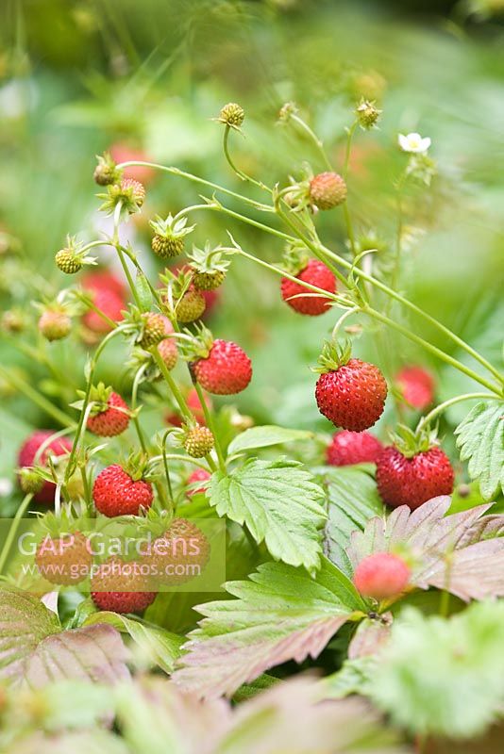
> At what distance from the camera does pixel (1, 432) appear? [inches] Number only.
13.7
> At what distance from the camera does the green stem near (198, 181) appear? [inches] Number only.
10.1
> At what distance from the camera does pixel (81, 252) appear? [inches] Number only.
10.0
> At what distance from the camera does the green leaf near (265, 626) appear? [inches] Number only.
9.4
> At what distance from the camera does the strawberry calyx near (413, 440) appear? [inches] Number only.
10.6
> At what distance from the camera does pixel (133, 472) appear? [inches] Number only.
10.3
